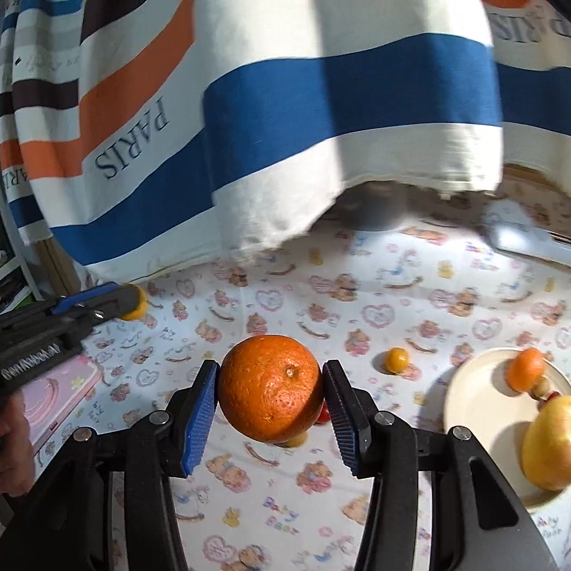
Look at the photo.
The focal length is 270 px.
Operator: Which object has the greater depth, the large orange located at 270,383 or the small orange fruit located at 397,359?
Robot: small orange fruit
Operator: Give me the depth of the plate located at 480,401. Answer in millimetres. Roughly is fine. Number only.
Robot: 203
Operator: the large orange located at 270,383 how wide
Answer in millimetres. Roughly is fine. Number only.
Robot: 44
